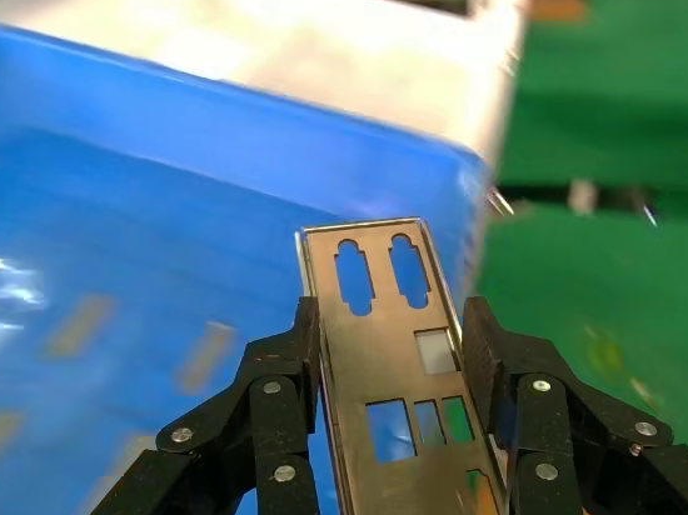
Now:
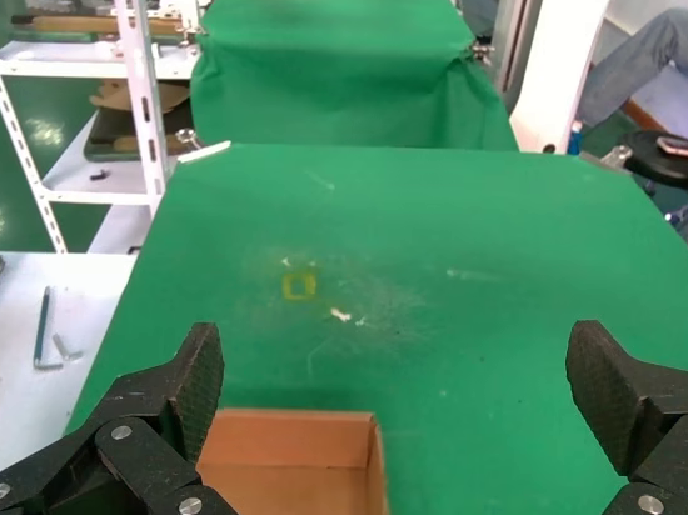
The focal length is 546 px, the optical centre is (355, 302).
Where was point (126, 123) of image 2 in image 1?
hidden
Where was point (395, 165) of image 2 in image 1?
[686, 242]
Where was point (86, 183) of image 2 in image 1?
hidden
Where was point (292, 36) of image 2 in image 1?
[573, 79]
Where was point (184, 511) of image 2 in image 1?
on the gripper
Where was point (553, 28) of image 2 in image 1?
out of view
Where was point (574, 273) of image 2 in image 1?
out of view
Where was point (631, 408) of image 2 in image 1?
on the gripper
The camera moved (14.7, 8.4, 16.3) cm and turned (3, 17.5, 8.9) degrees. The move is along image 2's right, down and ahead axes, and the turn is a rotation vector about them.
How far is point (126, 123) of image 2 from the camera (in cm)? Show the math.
Match in image 1: hidden, so can't triangulate
Estimated depth ≈ 167.9 cm
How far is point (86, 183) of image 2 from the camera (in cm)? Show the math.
Match in image 1: hidden, so can't triangulate
Estimated depth ≈ 146.7 cm
